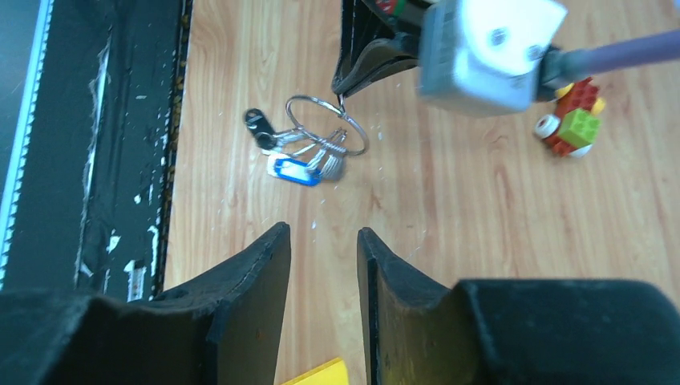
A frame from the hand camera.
Between point (597, 26) and point (533, 214), which is further from where the shot was taken? -> Point (597, 26).
Between point (195, 260) and point (231, 28), which is further from where the shot was taken? -> Point (231, 28).
Between point (457, 335) and point (164, 158), which is further from where the shot was taken? -> Point (164, 158).
Looking at this photo, what's the depth of point (362, 240)? -> Around 12.8 centimetres.
Estimate the real-world distance between point (164, 158) and point (457, 335). -> Around 35.3 centimetres.
How much is the distance from point (195, 260) to point (533, 214)? -> Around 37.5 centimetres.
Say how far point (362, 240) is from point (231, 28). -> Around 34.5 centimetres.
